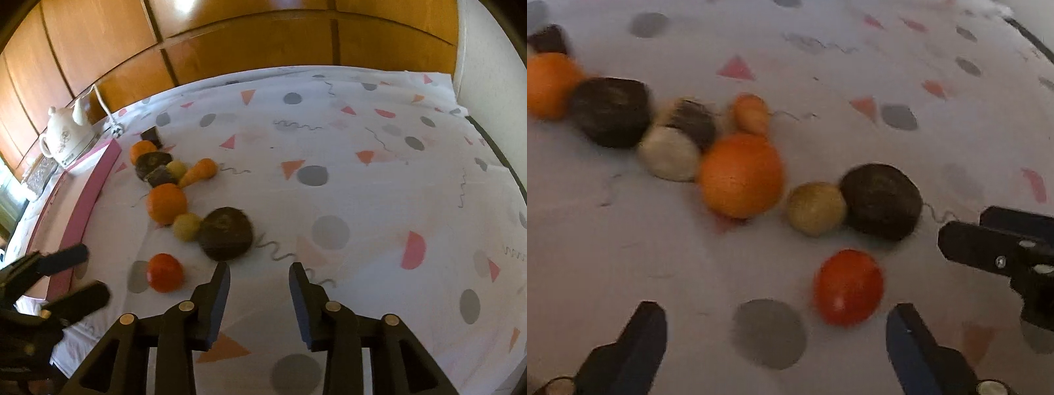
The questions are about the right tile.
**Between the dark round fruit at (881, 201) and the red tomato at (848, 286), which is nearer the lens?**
the red tomato

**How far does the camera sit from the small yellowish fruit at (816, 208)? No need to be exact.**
18 centimetres

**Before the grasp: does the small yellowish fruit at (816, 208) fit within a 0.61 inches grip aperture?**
no

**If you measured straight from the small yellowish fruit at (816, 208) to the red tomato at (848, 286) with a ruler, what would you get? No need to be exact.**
4 centimetres

